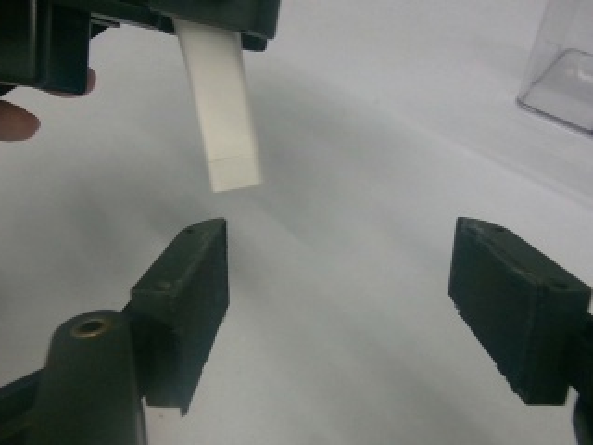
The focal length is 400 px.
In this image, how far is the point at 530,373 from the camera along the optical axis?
0.07m

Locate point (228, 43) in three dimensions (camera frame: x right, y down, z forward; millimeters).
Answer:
(-24, -65, 146)

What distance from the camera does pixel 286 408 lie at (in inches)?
6.34

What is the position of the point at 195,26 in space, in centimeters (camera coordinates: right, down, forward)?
(-3.6, -7.0, 14.4)

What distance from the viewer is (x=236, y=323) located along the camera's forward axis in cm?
18.4

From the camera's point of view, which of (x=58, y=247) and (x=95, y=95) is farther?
(x=95, y=95)

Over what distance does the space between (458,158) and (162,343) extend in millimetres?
184

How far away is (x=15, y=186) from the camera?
0.27 m

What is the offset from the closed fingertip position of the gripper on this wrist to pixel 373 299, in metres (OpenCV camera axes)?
(0.023, 0.028, 0.065)

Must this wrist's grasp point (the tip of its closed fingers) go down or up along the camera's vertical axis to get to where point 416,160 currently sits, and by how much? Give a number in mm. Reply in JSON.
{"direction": "up", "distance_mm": 39}

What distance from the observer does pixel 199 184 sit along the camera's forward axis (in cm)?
23.5

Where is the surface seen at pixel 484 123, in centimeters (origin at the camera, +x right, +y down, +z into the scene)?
(10.3, -5.4, 21.7)

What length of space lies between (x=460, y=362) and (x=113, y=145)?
9.49 inches

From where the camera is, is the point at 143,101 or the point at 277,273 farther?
the point at 143,101

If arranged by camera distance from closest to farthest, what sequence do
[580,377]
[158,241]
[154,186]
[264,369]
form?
[580,377] < [264,369] < [158,241] < [154,186]

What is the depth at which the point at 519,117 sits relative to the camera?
214 mm

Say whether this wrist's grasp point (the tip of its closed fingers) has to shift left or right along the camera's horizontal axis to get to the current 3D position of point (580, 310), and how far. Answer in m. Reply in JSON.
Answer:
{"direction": "right", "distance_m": 0.036}

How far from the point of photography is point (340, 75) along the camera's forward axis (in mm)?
261

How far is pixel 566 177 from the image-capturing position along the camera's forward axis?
0.19 meters

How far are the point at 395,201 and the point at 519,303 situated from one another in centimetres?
13.3

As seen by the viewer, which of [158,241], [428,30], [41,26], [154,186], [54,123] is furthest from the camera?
[54,123]

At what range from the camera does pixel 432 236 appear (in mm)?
187

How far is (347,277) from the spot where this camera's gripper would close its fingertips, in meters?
0.08

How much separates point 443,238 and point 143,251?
0.505 ft

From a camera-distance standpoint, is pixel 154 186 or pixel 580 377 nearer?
pixel 580 377

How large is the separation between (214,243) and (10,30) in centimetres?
11.4

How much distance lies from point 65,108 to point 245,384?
9.92 inches
